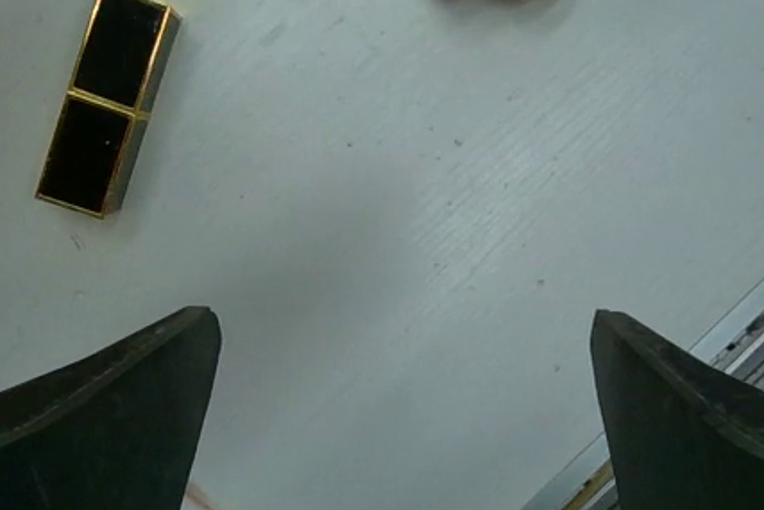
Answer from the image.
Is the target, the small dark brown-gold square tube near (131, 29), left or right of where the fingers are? left
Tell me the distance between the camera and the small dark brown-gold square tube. I'd estimate 0.226 m.
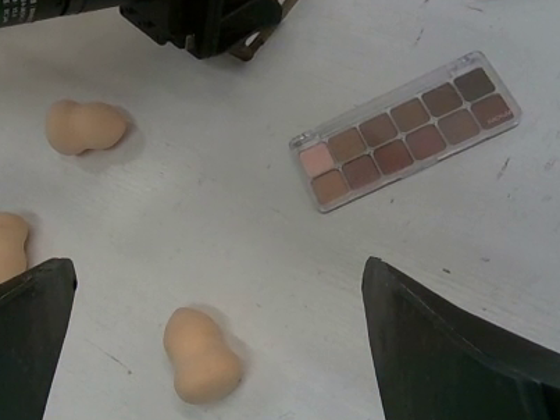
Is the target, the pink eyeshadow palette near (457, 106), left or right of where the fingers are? right
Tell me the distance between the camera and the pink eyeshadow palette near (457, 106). I'd estimate 0.329 m.
